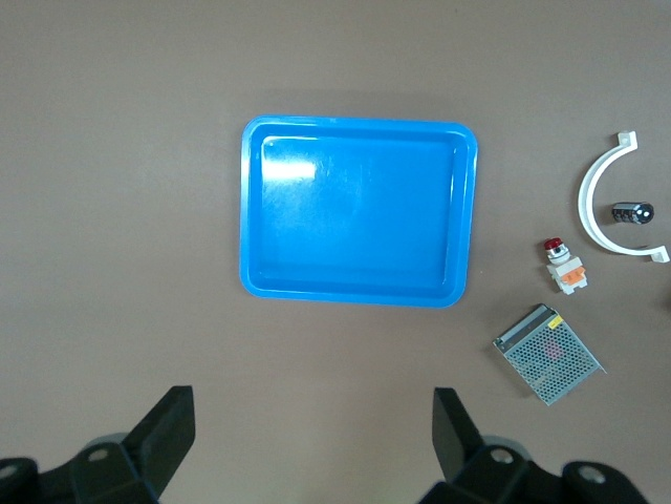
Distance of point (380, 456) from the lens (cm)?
67.0cm.
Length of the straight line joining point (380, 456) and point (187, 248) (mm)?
460mm.
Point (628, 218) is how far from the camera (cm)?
57.1cm.
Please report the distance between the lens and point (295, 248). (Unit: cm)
62.4cm.
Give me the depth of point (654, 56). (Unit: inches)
22.4in.
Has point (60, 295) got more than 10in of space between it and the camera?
Yes.
